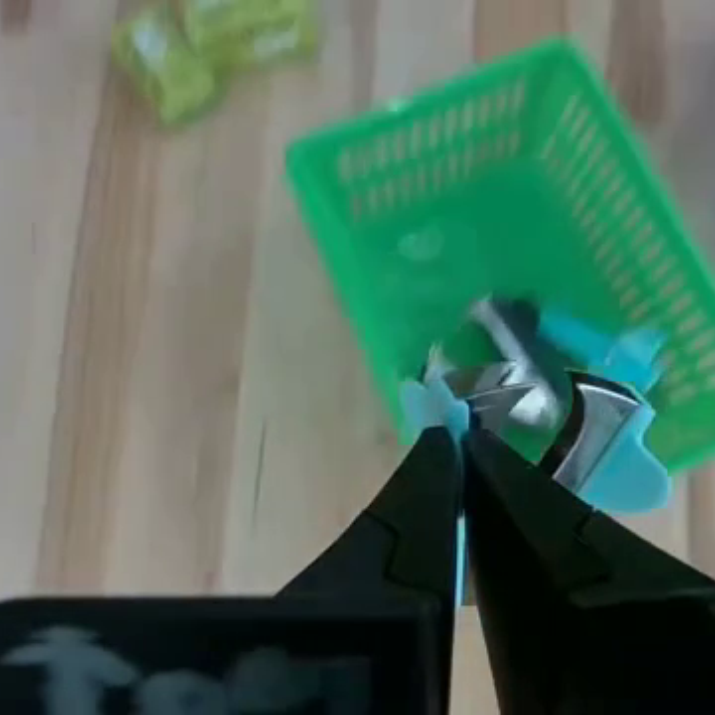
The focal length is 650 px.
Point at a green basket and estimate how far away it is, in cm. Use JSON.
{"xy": [372, 179], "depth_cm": 24.7}
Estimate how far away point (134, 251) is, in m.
0.274
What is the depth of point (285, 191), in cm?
27.8
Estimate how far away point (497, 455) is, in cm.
9.3
